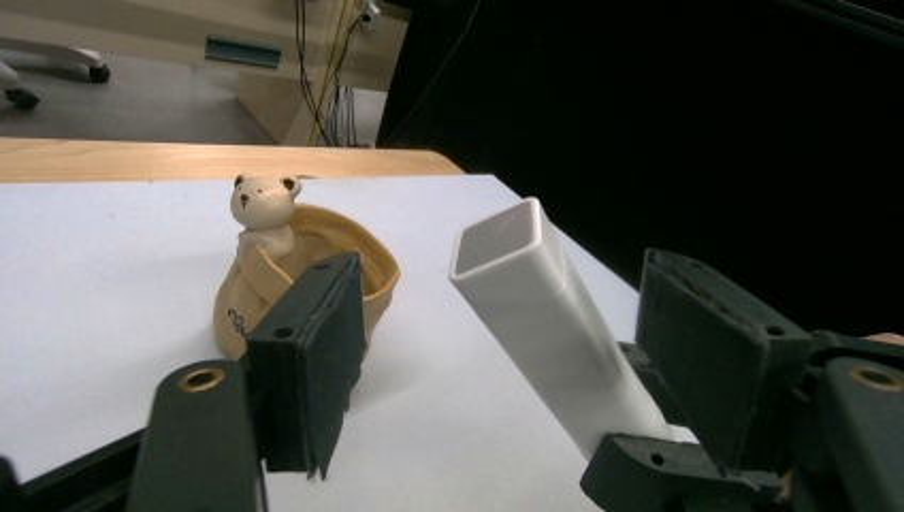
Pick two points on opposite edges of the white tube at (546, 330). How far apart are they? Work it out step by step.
Physical size ≈ 5.9 cm
Opposite edges: (483, 220), (604, 431)
Apparent size = √((604 - 483)² + (431 - 220)²) = 243 px
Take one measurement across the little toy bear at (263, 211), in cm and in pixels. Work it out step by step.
Physical size ≈ 3.0 cm
Opposite edges: (259, 246), (268, 178)
Apparent size = √((268 - 259)² + (246 - 178)²) = 69 px
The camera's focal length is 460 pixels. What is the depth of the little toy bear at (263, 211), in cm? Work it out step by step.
Distance = focal length × physical size / apparent size = 460 × 3.0 / 69 = 20.0 cm
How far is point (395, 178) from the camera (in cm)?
50.3
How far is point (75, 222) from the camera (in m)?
0.28
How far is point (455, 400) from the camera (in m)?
0.28
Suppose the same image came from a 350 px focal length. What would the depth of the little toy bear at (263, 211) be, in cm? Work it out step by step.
Distance = focal length × physical size / apparent size = 350 × 3.0 / 69 = 15.2 cm
